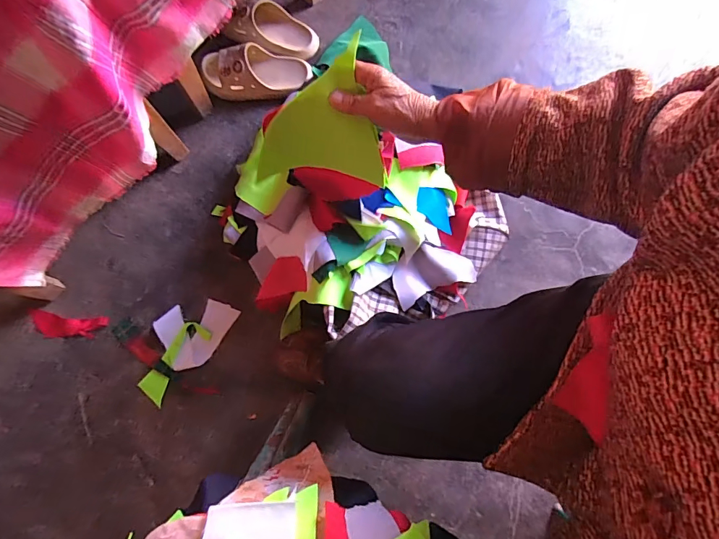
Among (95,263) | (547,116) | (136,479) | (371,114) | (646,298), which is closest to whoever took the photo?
(646,298)

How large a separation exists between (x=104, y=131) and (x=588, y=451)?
25.15 inches

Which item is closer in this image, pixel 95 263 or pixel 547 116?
pixel 547 116

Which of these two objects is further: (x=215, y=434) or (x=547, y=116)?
(x=215, y=434)

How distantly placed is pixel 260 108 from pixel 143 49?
344 millimetres

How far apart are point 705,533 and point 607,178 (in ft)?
0.878

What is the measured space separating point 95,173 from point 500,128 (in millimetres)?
563

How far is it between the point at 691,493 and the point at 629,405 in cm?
4.8

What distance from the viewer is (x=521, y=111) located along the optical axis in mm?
384

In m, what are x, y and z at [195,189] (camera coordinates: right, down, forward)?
(-0.323, -0.157, 0.818)

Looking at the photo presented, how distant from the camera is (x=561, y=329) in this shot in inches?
13.71

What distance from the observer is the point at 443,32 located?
0.889m

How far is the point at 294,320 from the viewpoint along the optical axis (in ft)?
2.447

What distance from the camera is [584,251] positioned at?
0.789 metres

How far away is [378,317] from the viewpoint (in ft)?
1.357

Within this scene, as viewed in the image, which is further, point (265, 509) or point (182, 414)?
point (182, 414)

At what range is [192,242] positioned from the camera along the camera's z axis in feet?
2.580

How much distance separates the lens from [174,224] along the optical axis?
2.650ft

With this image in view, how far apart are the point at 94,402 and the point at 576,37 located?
118.9 cm

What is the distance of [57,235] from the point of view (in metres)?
0.650

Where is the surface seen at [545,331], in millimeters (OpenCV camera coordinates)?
(156, 52, 347)

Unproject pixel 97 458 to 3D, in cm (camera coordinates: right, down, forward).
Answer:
(-45.1, 32.5, 71.4)

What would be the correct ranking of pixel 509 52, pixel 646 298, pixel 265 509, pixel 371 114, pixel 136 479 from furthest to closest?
1. pixel 509 52
2. pixel 136 479
3. pixel 371 114
4. pixel 265 509
5. pixel 646 298
